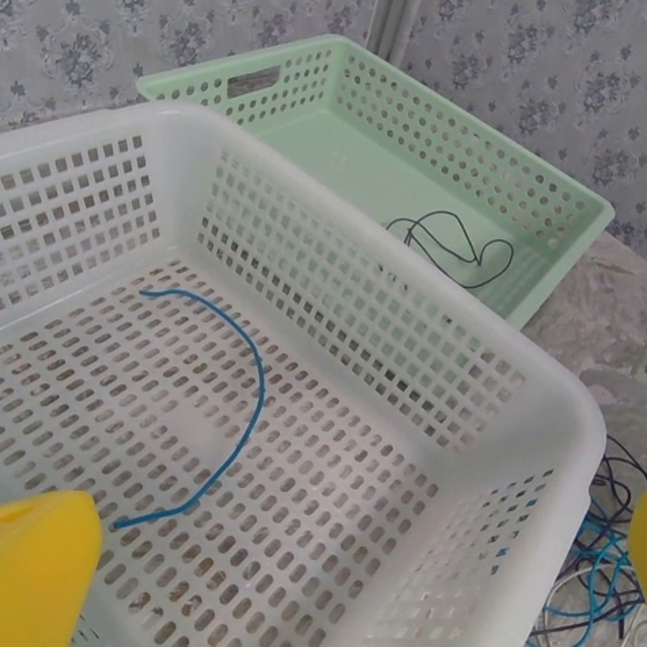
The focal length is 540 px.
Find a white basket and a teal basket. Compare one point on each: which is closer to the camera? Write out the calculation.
White basket: pixel (401, 503), depth ~ 32.4 cm
Teal basket: pixel (363, 127), depth ~ 58.4 cm
Comparison: 32.4 < 58.4
Answer: white basket
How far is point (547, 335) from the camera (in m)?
0.46
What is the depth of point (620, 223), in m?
0.66
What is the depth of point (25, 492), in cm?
27.3
